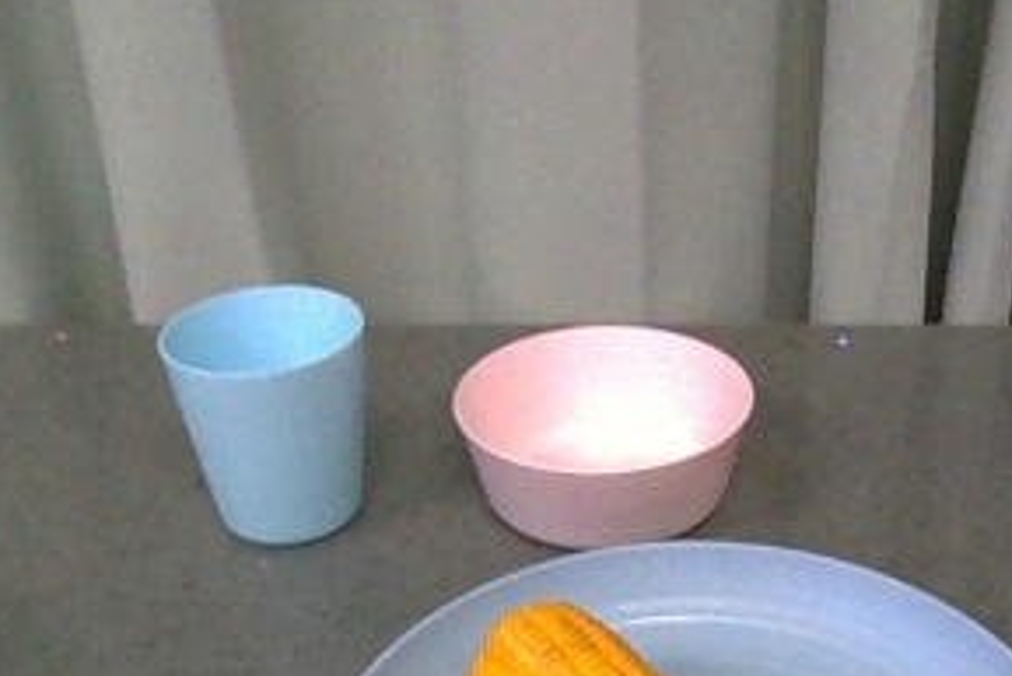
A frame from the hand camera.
> need width of the cup at (222, 355)
[a] 115 millimeters
[b] 65 millimeters
[c] 203 millimeters
[b] 65 millimeters
> distance the bowl at (604, 425) and the cup at (222, 355)
[a] 277 millimeters
[b] 160 millimeters
[c] 54 millimeters
[d] 93 millimeters
[b] 160 millimeters
> What is the longest dimension of the cup at (222, 355)?
[a] 34 millimeters
[b] 175 millimeters
[c] 101 millimeters
[d] 58 millimeters
[c] 101 millimeters
